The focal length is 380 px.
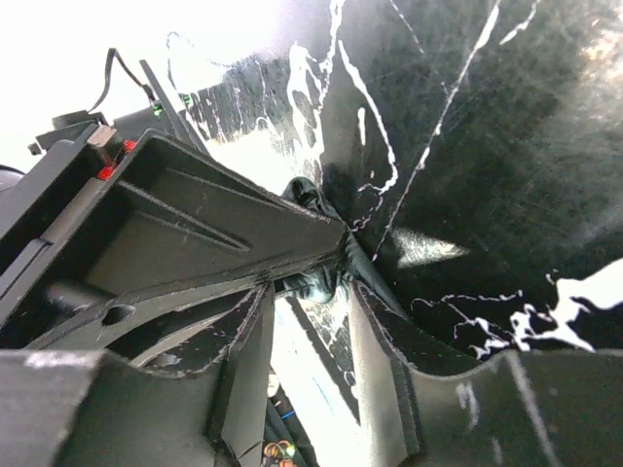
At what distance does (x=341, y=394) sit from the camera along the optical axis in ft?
0.966

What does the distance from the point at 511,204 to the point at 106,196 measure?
0.387 feet

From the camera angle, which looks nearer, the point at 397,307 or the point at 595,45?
the point at 595,45

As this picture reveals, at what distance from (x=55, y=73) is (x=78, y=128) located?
12.82 inches

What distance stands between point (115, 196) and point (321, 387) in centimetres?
28.7

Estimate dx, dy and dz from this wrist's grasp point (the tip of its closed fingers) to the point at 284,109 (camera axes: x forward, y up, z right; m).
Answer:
(0.001, 0.070, -0.010)

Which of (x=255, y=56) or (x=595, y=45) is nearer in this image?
(x=595, y=45)

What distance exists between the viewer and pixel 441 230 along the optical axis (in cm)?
9.4

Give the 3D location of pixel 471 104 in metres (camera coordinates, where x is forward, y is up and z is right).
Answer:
(0.070, 0.024, 0.029)

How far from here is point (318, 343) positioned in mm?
290

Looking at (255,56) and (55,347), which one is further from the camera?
(255,56)

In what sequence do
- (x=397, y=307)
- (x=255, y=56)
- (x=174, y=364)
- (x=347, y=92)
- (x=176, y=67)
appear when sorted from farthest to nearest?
(x=176, y=67) → (x=255, y=56) → (x=397, y=307) → (x=347, y=92) → (x=174, y=364)

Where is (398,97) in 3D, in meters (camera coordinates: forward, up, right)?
(0.087, 0.032, 0.019)

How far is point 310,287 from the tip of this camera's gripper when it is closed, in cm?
1.3

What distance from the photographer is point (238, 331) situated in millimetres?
93

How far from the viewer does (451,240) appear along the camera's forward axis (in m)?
0.092

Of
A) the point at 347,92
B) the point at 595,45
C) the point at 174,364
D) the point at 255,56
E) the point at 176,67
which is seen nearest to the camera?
the point at 595,45

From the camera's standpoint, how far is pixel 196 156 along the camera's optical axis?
0.139 metres

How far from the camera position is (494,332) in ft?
0.305

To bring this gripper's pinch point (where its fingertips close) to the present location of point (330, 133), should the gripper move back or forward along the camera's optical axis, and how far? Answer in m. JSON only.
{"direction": "back", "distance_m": 0.025}

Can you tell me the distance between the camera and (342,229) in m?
0.142

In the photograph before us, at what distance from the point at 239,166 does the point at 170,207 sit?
0.140 meters

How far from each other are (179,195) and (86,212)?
32 millimetres

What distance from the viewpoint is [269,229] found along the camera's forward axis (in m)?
0.138

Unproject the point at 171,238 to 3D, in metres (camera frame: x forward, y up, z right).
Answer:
(0.133, 0.000, -0.050)

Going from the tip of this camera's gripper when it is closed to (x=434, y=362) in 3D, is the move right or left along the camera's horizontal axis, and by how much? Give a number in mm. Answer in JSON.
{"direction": "right", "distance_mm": 24}

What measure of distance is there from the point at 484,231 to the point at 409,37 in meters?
0.043
